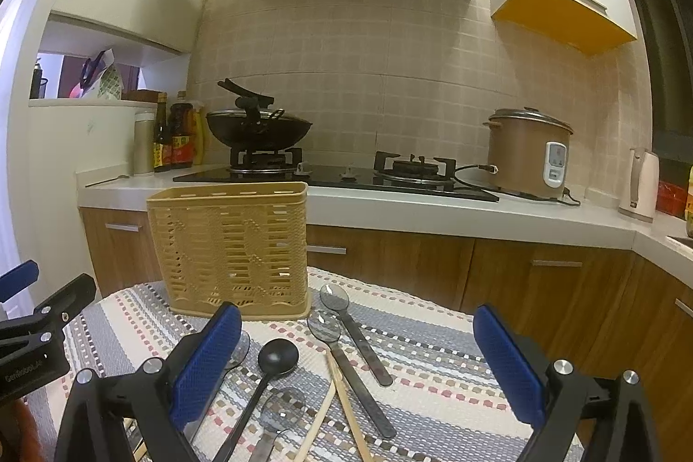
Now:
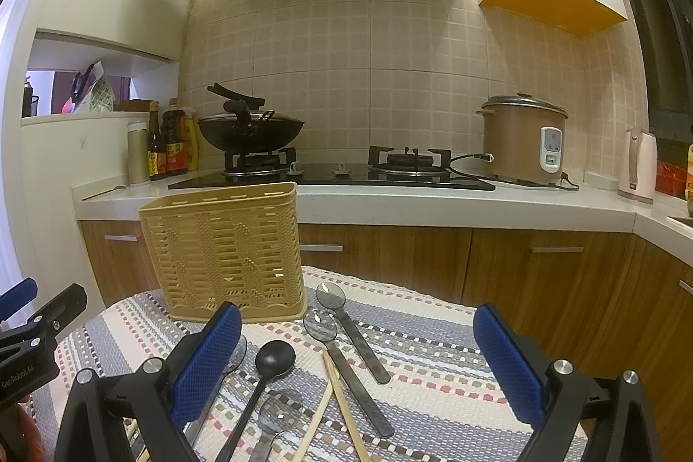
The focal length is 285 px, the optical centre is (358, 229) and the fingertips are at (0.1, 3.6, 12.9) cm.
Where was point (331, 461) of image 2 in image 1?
[333, 461]
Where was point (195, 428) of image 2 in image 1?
[195, 425]
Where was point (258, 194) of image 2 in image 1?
[269, 192]
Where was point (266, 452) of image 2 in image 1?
[268, 450]
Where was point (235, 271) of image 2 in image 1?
[241, 267]
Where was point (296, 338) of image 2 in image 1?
[299, 337]
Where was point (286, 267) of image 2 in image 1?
[293, 265]
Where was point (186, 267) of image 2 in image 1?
[191, 260]
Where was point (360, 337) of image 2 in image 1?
[363, 340]
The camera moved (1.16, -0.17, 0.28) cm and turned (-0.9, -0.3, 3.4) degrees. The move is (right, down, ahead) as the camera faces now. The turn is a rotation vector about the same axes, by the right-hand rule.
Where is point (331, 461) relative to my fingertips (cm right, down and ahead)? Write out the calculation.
Same point in image 1: (333, 461)
Lens distortion: too large to triangulate
Depth ≈ 14.6 cm
Right of the camera ≈ -1.9 cm
Down from the camera ≈ 15.9 cm
From the fingertips = (right, down, depth) - fingertips = (-1.9, 15.9, 14.6) - (0.1, 3.6, 12.9) = (-2.0, 12.3, 1.7) cm
Is that point where the fingertips would close? no
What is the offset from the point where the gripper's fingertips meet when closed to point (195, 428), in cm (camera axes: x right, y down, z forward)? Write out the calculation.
Same point in image 1: (195, 425)
Lens distortion: too large to triangulate
Depth ≈ 15.7 cm
Right of the camera ≈ -13.0 cm
Down from the camera ≈ 15.9 cm
From the fingertips = (right, down, depth) - fingertips = (-13.0, 15.9, 15.7) - (0.1, 3.6, 12.9) = (-13.1, 12.3, 2.8) cm
Is that point where the fingertips would close? no
